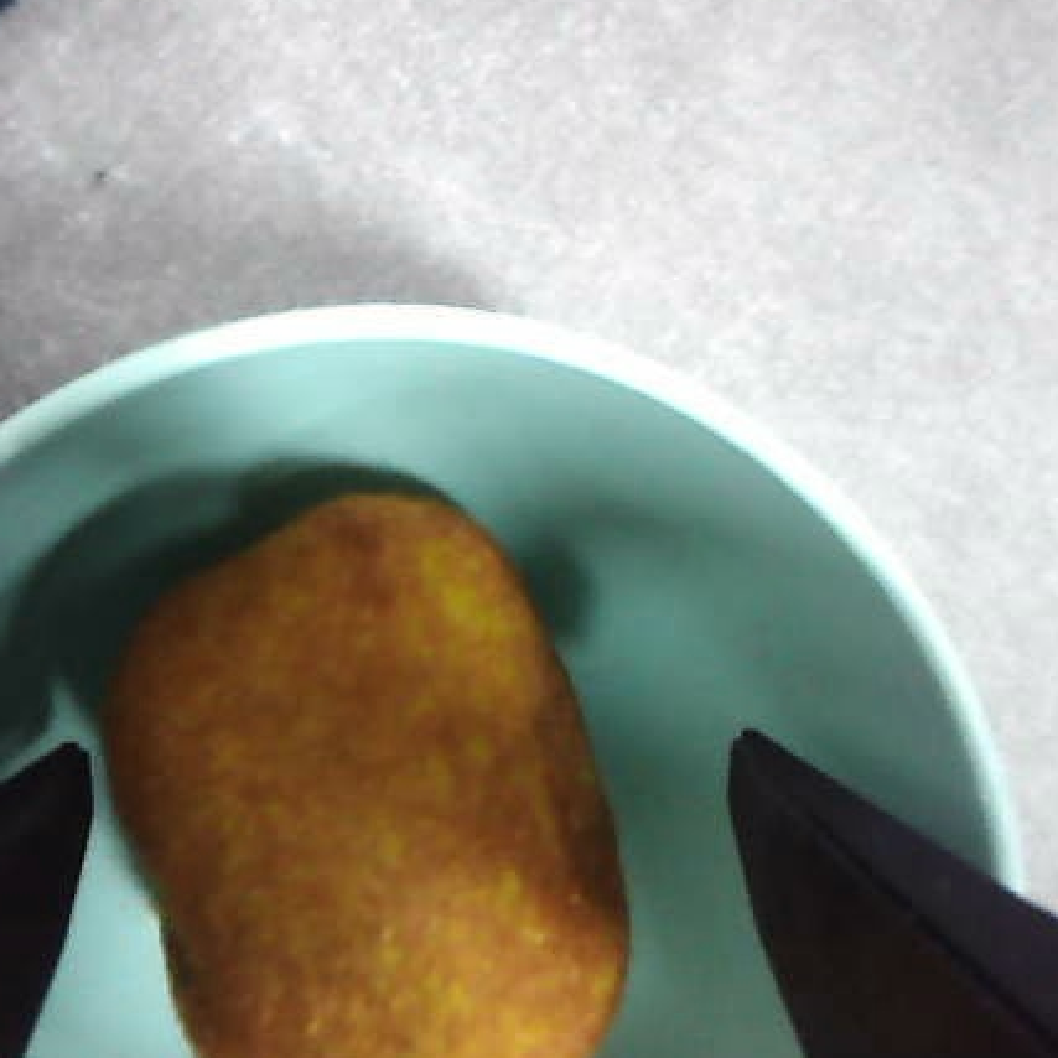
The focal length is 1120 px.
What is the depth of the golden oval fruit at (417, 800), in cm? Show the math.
Actual span ≈ 5.0 cm
Opposite edges: (142, 882), (588, 750)
Span in pixels = √((588 − 142)² + (882 − 750)²) = 465 px
Depth = focal length × actual span / span in pixels = 1120 × 5.0 / 465 = 12.0 cm
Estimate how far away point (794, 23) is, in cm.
17.8
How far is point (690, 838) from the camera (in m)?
0.15
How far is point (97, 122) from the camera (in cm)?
15.7
